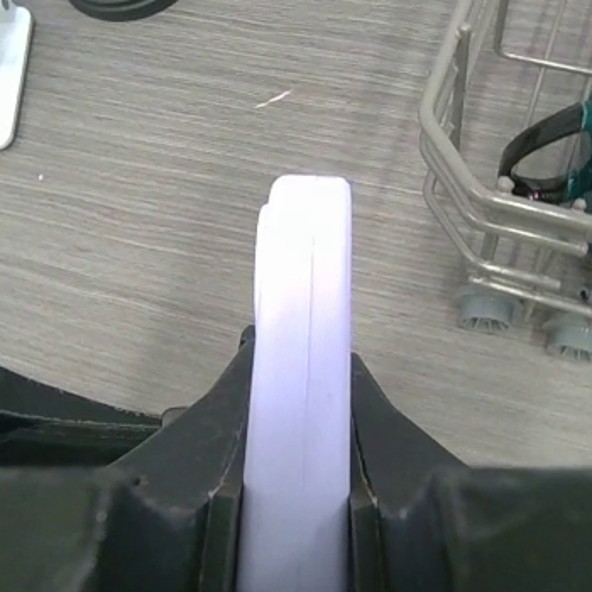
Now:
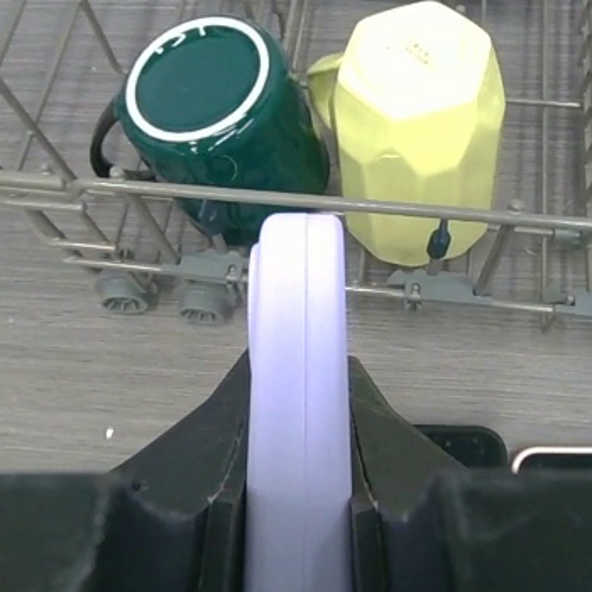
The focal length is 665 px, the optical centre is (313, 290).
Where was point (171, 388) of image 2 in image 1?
[519, 423]
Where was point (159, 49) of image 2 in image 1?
out of view
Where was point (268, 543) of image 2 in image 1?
moved
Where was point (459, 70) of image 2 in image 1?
out of view
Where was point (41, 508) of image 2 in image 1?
on the gripper
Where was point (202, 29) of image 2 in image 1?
out of view
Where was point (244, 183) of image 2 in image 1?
out of view
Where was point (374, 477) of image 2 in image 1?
on the gripper
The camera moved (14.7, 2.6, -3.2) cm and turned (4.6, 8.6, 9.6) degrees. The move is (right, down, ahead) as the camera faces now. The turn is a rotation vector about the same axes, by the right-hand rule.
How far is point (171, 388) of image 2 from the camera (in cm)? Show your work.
Same point in image 1: (519, 423)
Lens distortion: small
Without the rotation = (519, 423) rotated by (-4.6, -8.6, -9.6) degrees = (440, 446)
Shift in x = 440 - 171 = 269 px
Pixels from centre = 440 - 313 = 127 px
Depth = (focal length * move right - pixels from centre * move ahead) / shift = (665 * 14.7 - 127 * (-3.2)) / 269 = (9775.5 - (-406.4)) / 269 = 10181.9 / 269 = 37.9 cm
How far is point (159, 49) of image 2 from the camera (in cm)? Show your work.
Same point in image 1: out of view, so can't triangulate
Depth ~ 30.9 cm
